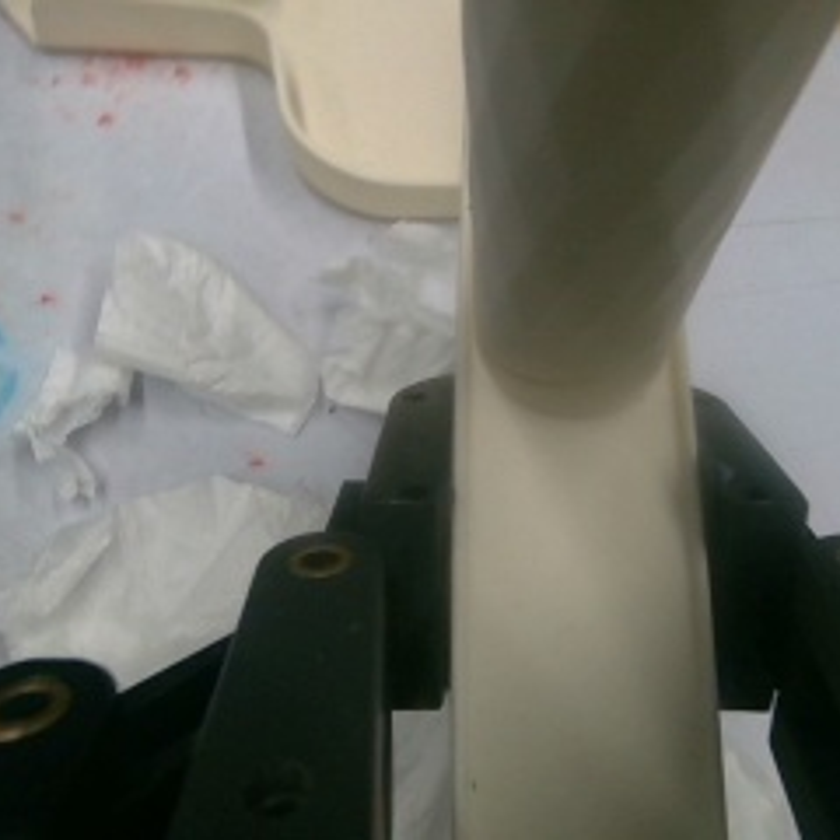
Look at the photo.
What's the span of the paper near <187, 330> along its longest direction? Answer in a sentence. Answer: The object referred to as the paper near <187, 330> is roughly 6.0 cm long.
